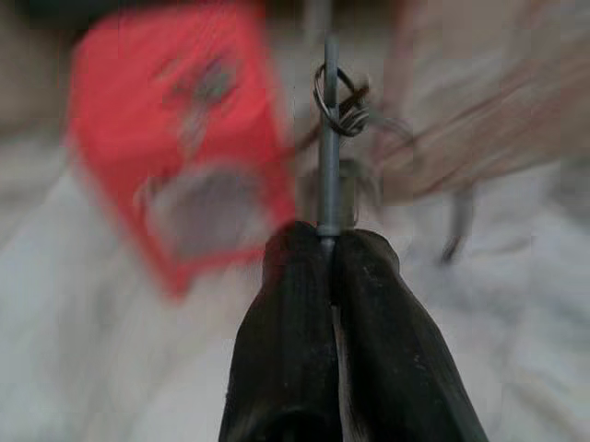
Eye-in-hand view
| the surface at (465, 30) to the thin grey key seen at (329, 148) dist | 35.5 centimeters. |
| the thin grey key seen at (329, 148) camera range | 10.2 centimeters. |
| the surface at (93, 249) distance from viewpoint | 86.5 centimeters. |
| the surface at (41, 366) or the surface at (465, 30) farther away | The surface at (41, 366). |
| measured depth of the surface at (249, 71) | 49.1 centimeters. |
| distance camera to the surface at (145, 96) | 48.4 centimeters. |
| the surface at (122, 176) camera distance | 50.9 centimeters. |
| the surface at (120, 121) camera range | 46.8 centimeters. |
